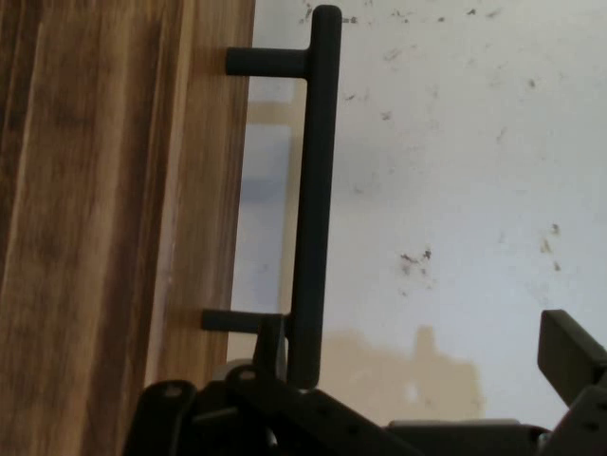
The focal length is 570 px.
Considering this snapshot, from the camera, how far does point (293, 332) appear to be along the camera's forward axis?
0.25 meters

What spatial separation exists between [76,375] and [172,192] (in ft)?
0.24

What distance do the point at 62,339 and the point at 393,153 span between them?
0.690ft

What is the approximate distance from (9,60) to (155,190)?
2.92 inches

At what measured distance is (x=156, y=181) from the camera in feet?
0.69

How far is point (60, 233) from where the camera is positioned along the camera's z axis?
204mm

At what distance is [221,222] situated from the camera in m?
0.29

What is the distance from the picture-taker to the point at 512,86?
33.5cm

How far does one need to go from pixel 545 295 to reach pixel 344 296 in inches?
4.28

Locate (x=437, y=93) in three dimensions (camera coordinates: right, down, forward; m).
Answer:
(0.079, -0.079, 0.340)

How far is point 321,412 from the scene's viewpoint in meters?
0.11

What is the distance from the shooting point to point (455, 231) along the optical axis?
1.067 ft

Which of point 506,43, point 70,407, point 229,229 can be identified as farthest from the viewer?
point 506,43

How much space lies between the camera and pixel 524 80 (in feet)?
1.10

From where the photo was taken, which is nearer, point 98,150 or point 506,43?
point 98,150

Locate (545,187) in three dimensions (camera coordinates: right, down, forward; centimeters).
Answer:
(13.5, -2.2, 32.3)

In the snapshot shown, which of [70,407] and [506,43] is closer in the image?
[70,407]
